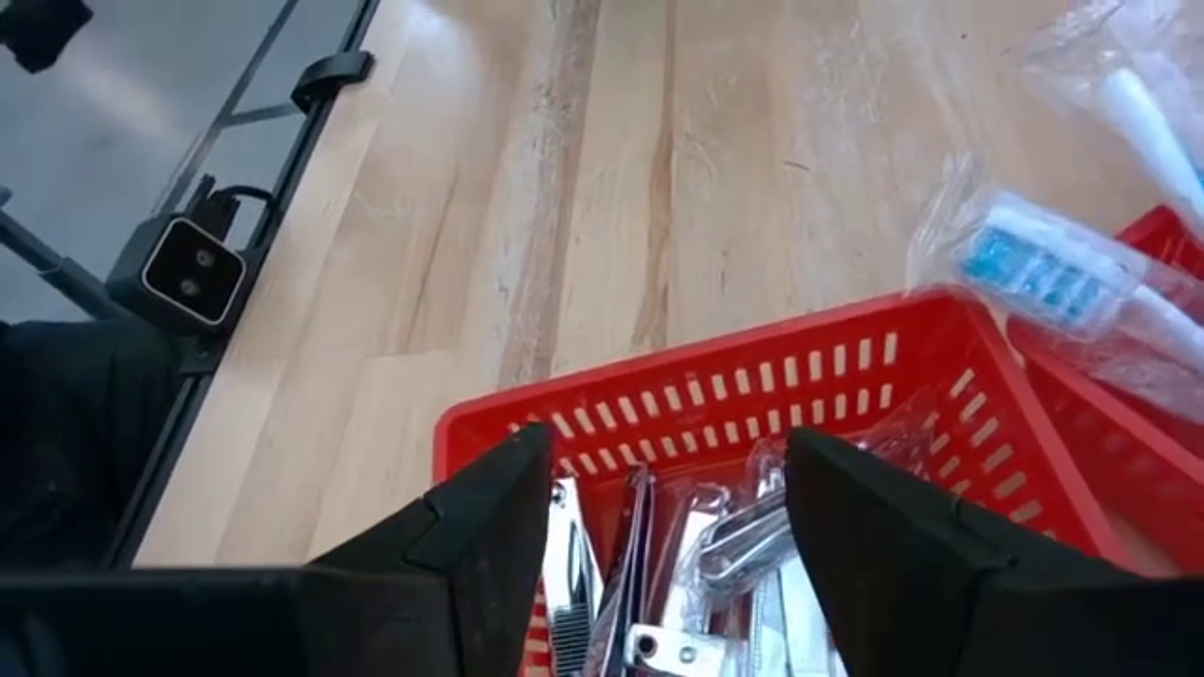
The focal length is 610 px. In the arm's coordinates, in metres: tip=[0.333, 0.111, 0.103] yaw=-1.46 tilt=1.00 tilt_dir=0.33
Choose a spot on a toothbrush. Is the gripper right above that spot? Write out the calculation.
Toothbrush: pixel (1131, 110)
Going straight down, the gripper lands at: (735, 560)
Gap right in the image ~ 0.113 m
Gap up in the image ~ 0.084 m
Image right, in the arm's axes = (cos(yaw), sin(yaw)) = (cos(-1.46), sin(-1.46)) = (0.111, -0.994)
Image up, in the arm's axes = (-sin(yaw), cos(yaw)) = (0.994, 0.111)
Move = gap right * image right + gap up * image up = 0.113 * (0.111, -0.994) + 0.084 * (0.994, 0.111) = (0.096, -0.103) m
Goal = tip + move = (0.333, 0.111) + (0.096, -0.103) = (0.429, 0.008) m
Distance to move = sqrt(0.096**2 + (-0.103)**2) = 0.141 m
Lined up (within 0.02 m)? 0.141 >= 0.02, so no
